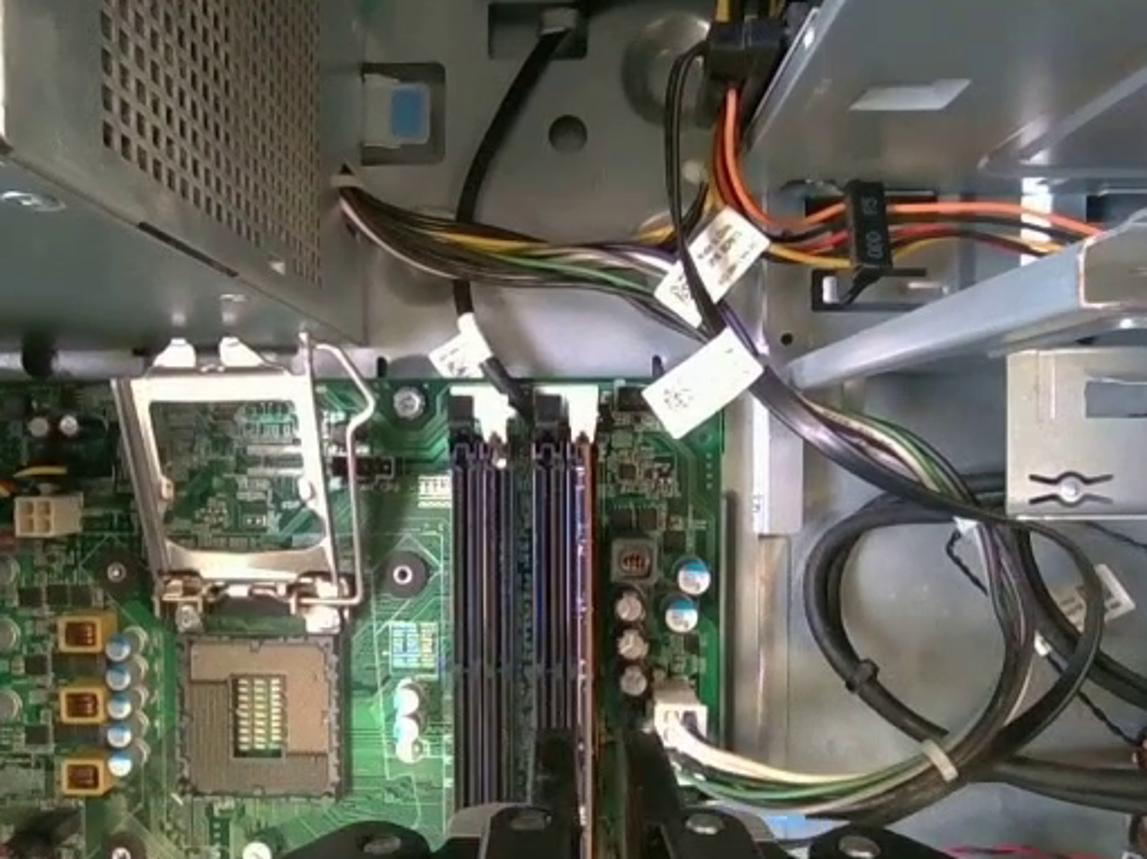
The distance separating the ram at x=588, y=612 and the green motherboard at x=21, y=612 is roughly 0.148 m.
The distance separating the power supply at x=156, y=70 and the open CPU socket at x=268, y=711 is roughly 0.161 m.
A grasp on the open CPU socket requires a jaw opening of about 0.039 m.
The camera's distance to the ram comes out to 0.212 m.
Looking through the camera, the green motherboard is about 0.231 m away.
The z-distance from the camera to the power supply is 0.116 m.
